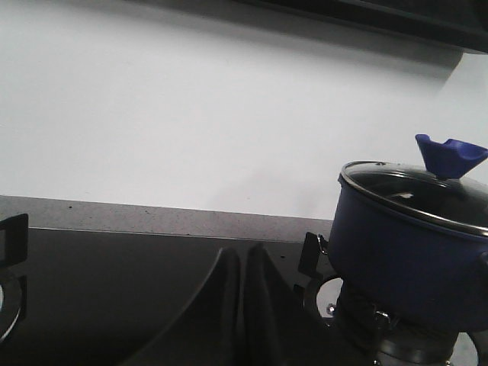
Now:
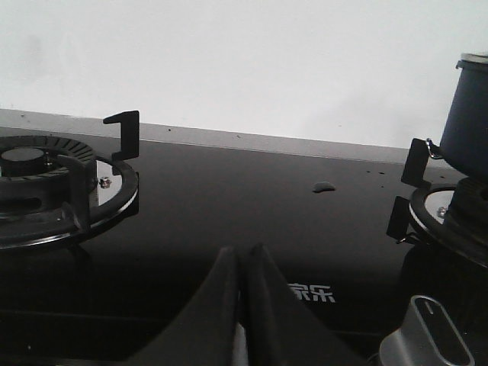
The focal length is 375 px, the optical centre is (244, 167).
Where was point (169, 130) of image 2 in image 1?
[70, 207]
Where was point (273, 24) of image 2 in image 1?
[181, 105]
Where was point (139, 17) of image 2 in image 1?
[37, 94]
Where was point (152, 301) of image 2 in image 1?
out of view
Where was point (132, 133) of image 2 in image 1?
[19, 239]
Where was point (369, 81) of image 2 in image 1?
[273, 159]
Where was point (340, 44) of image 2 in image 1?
[246, 125]
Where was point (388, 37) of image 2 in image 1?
[289, 120]
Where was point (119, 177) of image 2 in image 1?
[0, 292]
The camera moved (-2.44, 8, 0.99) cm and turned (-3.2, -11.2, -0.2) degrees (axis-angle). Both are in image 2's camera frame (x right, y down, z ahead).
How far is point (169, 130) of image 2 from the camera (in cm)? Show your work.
In image 1: (70, 207)
Lens distortion: small
Without the rotation = (70, 207) rotated by (3.2, 11.2, 0.2) degrees = (153, 183)
Shift in y = 183 − 130 = 53 px
Pixels from centre = 183 − 167 = 16 px
Depth = (focal length × move down − pixels from centre × move ahead) ÷ shift = (375 × 8 − 16 × 0.99) ÷ 53 = (3000 − 15.84) ÷ 53 = 2984.16 ÷ 53 = 56.3 cm
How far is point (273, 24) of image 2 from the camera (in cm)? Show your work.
In image 1: (181, 105)
Lens distortion: small
Without the rotation = (181, 105) rotated by (3.2, 11.2, 0.2) degrees = (255, 84)
Shift in y = 84 − 24 = 60 px
Pixels from centre = 84 − 167 = -83 px
Depth = (focal length × move down − pixels from centre × move ahead) ÷ shift = (375 × 8 − (-83) × 0.99) ÷ 60 = (3000 − (-82.17)) ÷ 60 = 3082.17 ÷ 60 = 51.4 cm
